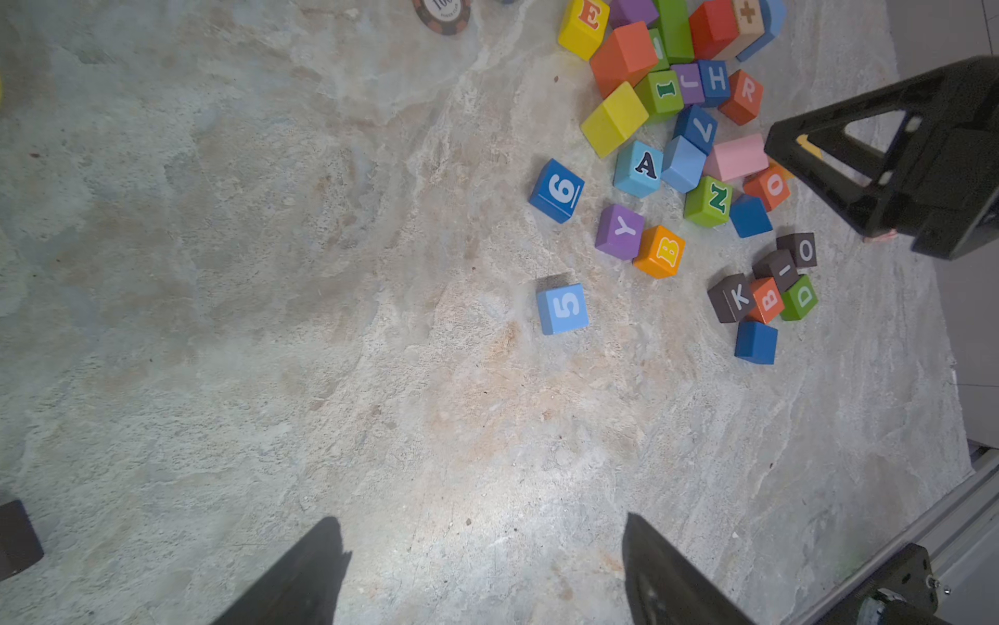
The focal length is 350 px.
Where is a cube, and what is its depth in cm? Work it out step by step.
Position in the image: (619, 115)
Endpoints: (600, 105), (629, 136)
Apparent size = √((629 − 600)² + (136 − 105)²) = 42 px
Physical size ≈ 2.9 cm
Distance = focal length × physical size / apparent size = 350 × 2.9 / 42 = 24.2 cm
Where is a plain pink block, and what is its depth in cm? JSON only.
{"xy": [737, 159], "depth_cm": 29.6}
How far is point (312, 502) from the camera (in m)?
0.203
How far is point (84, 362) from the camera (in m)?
0.173
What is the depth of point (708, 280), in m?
0.305
